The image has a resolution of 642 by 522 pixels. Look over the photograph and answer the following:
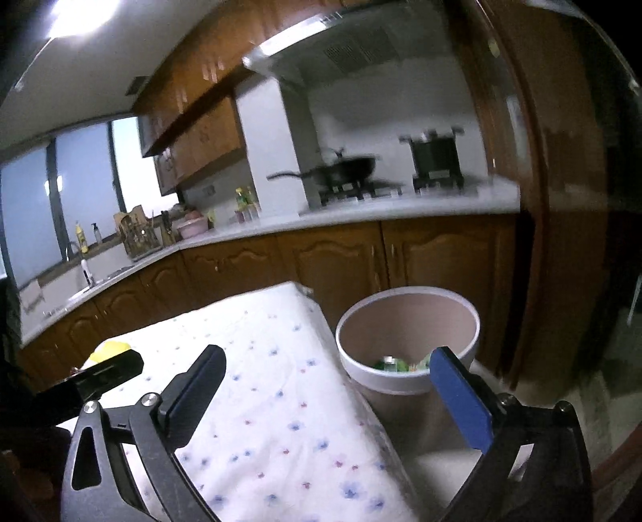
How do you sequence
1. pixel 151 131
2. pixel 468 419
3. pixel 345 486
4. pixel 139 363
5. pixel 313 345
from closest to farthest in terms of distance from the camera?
pixel 468 419
pixel 139 363
pixel 345 486
pixel 313 345
pixel 151 131

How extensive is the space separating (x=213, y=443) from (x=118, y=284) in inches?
56.44

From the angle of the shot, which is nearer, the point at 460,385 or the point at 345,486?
the point at 460,385

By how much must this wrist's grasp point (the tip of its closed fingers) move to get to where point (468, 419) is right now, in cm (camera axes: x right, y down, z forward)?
(5.0, 1.5, -6.2)

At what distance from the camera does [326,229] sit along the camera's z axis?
898 millimetres

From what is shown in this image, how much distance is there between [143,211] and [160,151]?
566mm

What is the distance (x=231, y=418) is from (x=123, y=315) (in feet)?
4.537

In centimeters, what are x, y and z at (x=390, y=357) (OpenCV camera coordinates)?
(11.1, 13.9, 39.6)

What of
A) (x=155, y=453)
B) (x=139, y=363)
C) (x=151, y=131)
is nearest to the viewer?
(x=155, y=453)

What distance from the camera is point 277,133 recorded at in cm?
113.1

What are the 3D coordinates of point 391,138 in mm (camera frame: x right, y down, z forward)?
(340, -713, 1114)

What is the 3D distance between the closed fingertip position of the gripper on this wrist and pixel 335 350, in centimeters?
25.3

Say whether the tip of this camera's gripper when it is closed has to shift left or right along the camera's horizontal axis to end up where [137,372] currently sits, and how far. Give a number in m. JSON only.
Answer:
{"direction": "left", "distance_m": 0.128}

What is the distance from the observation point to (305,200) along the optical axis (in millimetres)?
1230

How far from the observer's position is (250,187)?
5.404ft

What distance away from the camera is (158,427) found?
0.176 feet

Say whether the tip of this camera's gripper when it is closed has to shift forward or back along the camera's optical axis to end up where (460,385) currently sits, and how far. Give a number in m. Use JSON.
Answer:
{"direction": "back", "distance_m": 0.052}

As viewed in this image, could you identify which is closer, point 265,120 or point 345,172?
point 345,172

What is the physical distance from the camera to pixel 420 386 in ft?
0.779

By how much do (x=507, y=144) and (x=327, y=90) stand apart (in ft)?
3.274

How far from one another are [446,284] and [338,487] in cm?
74.7

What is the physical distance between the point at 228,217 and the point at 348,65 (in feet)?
4.477

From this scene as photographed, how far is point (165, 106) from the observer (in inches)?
47.49

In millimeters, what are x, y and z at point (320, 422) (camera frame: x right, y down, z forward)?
(-5, 154, 228)

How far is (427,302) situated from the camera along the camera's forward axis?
0.395 meters

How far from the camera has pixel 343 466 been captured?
0.172 m

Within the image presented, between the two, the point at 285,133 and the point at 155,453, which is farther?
the point at 285,133
